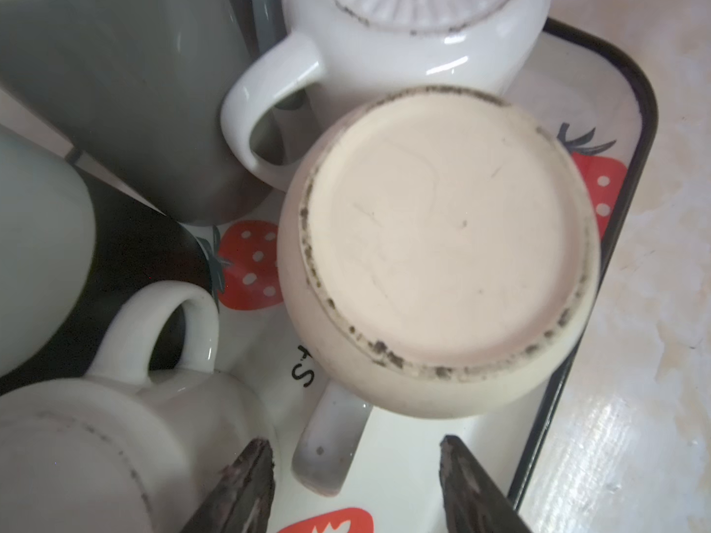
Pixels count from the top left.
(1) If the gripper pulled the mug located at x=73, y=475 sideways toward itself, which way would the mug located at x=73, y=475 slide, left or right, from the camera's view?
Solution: right
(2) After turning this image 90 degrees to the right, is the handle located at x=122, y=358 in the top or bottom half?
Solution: top
